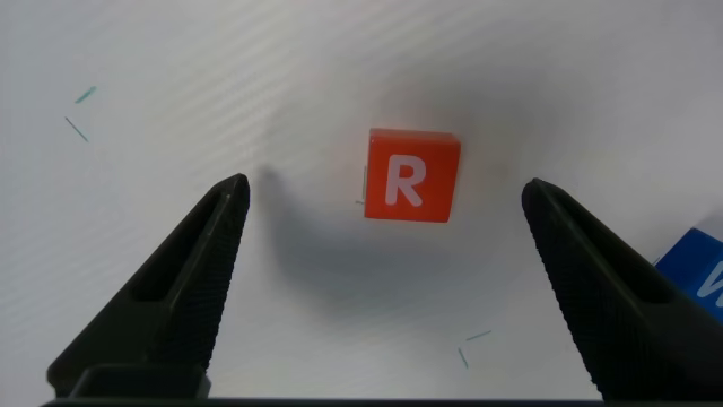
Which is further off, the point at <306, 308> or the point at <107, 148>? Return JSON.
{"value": "point at <306, 308>"}

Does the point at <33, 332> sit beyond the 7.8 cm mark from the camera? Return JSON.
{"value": true}

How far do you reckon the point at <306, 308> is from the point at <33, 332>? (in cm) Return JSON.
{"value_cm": 12.9}

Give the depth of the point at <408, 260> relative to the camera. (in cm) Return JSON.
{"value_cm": 14.9}

